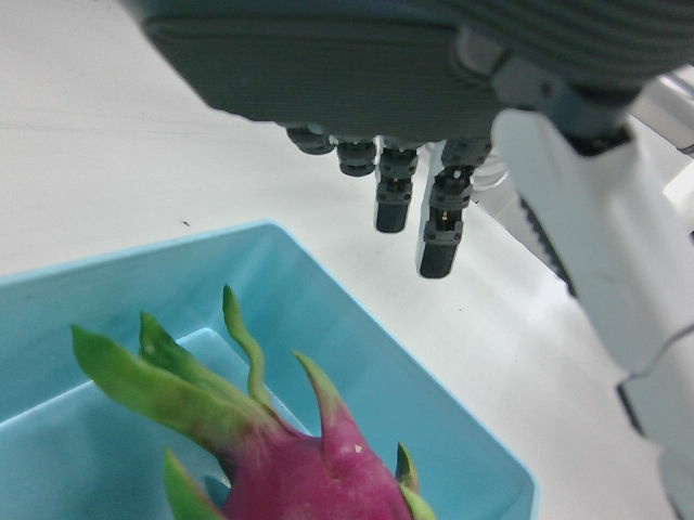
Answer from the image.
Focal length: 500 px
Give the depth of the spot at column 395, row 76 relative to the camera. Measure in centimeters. 10.3 cm, roughly.
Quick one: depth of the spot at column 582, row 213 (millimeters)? The depth is 96 mm.
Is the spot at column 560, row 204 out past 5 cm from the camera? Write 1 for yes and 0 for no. 1
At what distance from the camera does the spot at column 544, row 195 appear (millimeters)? 101 mm.
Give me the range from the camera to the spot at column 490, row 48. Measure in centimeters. It's about 8.9 cm away.
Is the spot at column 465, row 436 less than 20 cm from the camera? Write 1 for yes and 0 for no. 0
